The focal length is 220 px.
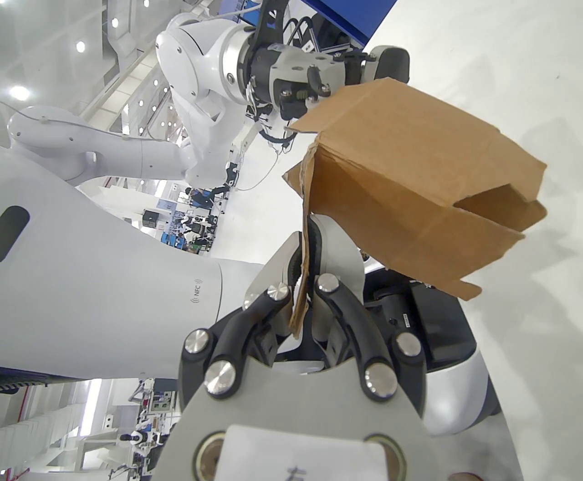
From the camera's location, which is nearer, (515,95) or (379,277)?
(515,95)

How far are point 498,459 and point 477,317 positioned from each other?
2.308 feet

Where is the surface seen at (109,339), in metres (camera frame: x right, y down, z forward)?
(-0.232, 0.132, 0.254)

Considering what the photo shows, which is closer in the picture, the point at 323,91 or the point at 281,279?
the point at 281,279

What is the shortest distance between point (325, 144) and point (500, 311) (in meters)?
0.23

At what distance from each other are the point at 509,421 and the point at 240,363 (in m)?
0.27

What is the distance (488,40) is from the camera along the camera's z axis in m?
0.27

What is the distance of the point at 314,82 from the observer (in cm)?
18.4

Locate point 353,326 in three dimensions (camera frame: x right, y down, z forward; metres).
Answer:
(0.018, 0.031, 0.071)

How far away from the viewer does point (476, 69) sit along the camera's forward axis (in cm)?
27.3

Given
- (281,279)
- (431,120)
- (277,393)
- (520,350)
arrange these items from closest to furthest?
1. (277,393)
2. (281,279)
3. (431,120)
4. (520,350)

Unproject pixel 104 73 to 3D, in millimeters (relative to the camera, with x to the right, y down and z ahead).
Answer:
(-4192, -3447, 4361)

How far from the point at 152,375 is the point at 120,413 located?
6.33 metres

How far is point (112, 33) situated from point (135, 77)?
89.2cm

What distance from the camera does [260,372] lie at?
0.199 ft

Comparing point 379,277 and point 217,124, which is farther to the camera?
point 379,277

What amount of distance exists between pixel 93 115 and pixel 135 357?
20.948 ft

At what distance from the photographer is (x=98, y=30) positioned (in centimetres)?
369.9

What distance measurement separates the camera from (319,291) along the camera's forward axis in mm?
85

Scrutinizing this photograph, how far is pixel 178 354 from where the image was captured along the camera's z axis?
302 millimetres

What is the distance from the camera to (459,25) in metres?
0.31

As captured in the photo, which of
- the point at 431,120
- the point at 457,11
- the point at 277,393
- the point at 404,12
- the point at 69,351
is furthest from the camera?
the point at 404,12

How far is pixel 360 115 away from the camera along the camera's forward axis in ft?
0.41
